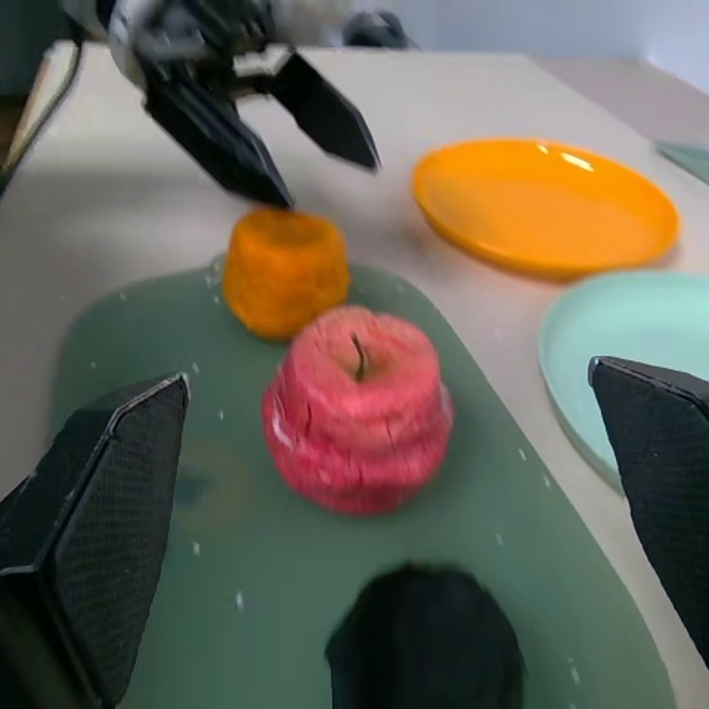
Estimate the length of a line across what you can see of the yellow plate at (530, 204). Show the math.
True size ~ 18.9 cm
Opposite edges: (414, 176), (674, 240)
Size in the image = sqrt((674 - 414)**2 + (240 - 176)**2) = 268 px
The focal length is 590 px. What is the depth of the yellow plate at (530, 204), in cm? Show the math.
Depth = focal length * true size / size in the image = 590 * 18.9 / 268 = 41.6 cm
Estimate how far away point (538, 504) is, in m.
0.250
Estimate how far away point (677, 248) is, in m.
0.428
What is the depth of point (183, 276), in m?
0.343
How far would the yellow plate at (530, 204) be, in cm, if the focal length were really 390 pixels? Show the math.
Depth = focal length * true size / size in the image = 390 * 18.9 / 268 = 27.5 cm
